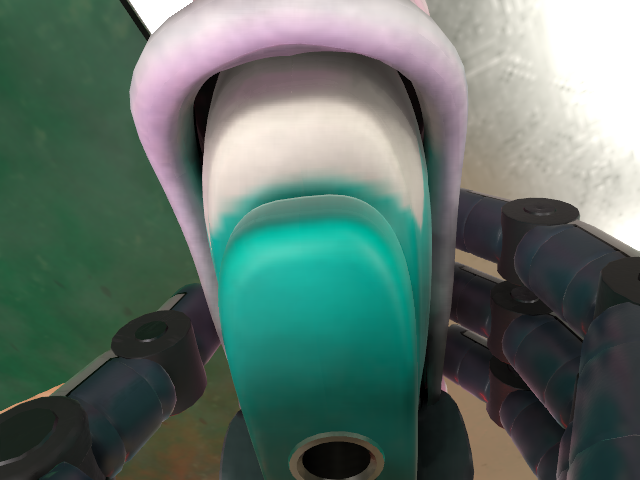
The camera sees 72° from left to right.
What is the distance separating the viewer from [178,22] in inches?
1.83

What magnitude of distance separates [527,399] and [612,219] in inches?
7.21

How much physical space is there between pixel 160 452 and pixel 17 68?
11.59 inches

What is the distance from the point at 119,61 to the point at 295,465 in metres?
0.205

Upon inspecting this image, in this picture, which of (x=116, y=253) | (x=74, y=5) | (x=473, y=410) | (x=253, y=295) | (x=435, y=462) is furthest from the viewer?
(x=473, y=410)

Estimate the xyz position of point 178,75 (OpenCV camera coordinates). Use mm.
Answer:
(-16, -19, 50)

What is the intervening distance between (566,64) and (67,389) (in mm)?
230

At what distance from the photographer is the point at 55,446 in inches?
3.12

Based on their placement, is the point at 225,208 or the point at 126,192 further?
the point at 126,192

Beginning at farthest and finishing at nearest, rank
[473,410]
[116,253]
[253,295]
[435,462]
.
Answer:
[473,410], [116,253], [435,462], [253,295]

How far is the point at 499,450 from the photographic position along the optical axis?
1.155ft

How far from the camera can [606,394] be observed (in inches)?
2.11

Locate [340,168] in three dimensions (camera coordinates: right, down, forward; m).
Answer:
(0.003, -0.010, 0.059)

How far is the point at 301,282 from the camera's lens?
4.9 cm

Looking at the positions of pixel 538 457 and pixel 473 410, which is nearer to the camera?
pixel 538 457

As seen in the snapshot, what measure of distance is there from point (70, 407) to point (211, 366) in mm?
231

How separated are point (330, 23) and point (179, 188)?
0.163 feet

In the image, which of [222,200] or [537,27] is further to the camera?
[537,27]

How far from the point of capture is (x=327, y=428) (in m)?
0.063

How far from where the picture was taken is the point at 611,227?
0.249 metres

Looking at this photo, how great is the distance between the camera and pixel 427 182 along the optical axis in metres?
0.090

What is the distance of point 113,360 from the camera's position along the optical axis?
0.101 meters

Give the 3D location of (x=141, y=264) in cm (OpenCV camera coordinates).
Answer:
(-10.7, 1.5, 26.6)
